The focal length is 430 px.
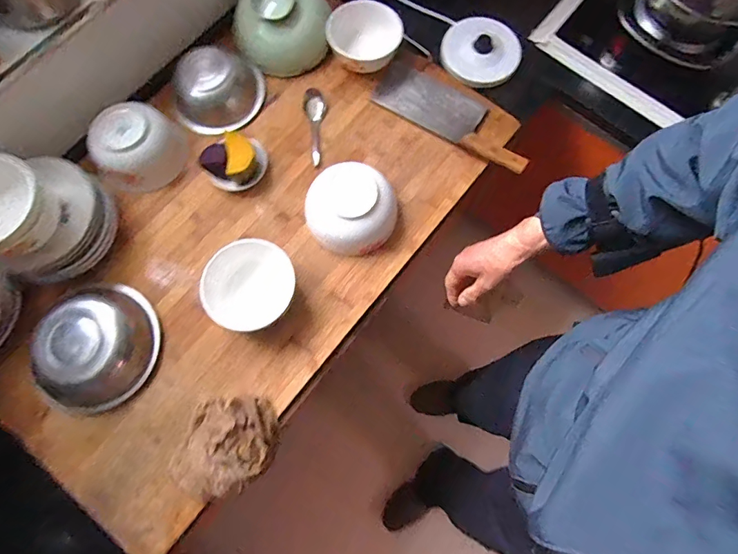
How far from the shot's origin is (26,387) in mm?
590

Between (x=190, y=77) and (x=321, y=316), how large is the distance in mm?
450

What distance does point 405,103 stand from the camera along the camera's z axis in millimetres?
754

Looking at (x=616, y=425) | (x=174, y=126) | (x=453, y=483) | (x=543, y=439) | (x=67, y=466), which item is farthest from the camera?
(x=453, y=483)

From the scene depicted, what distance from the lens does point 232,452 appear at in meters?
0.58

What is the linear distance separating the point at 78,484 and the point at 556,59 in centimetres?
105.5

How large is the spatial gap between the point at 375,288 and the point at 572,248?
295 millimetres

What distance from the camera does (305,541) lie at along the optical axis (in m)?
1.34

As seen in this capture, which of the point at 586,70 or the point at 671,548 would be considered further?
the point at 586,70

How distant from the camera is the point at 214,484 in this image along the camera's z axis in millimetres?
571

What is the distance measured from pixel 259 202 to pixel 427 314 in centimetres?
80.5

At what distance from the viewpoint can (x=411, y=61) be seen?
77.5 centimetres

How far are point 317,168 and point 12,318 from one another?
0.49 meters

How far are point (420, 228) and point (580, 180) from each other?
0.27m

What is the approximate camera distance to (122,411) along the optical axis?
618 millimetres

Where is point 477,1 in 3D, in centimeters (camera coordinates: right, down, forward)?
(24.0, -61.0, 94.7)

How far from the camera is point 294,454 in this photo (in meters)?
1.40

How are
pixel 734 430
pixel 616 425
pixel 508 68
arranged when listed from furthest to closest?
pixel 508 68, pixel 616 425, pixel 734 430

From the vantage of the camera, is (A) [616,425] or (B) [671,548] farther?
(A) [616,425]

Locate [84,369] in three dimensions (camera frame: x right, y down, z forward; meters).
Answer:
(-0.391, 0.127, 0.586)

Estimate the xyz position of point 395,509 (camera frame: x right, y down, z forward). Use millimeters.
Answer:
(80, 713, 1312)

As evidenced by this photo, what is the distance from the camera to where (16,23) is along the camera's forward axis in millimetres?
585

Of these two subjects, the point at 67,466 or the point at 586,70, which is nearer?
the point at 67,466
